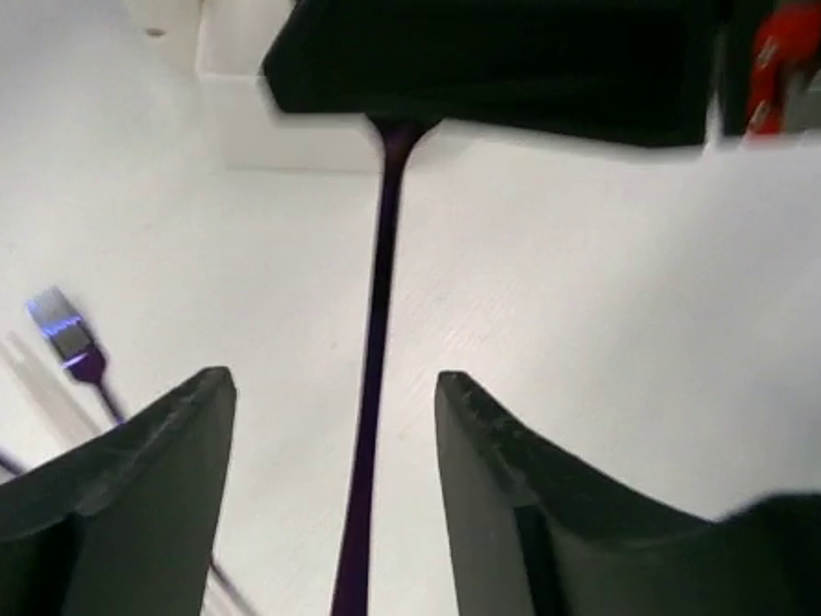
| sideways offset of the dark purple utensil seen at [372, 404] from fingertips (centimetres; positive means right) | +1.2 |
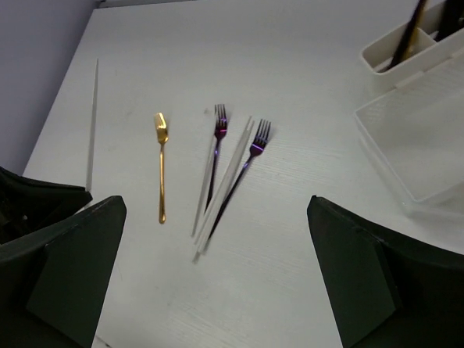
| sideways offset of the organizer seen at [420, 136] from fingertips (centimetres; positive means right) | +26.9 |
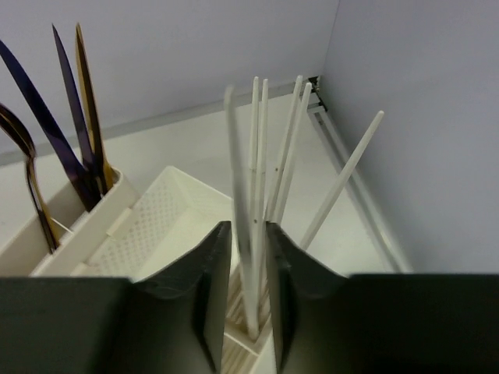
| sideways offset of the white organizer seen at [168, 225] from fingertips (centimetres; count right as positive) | -9.4 |
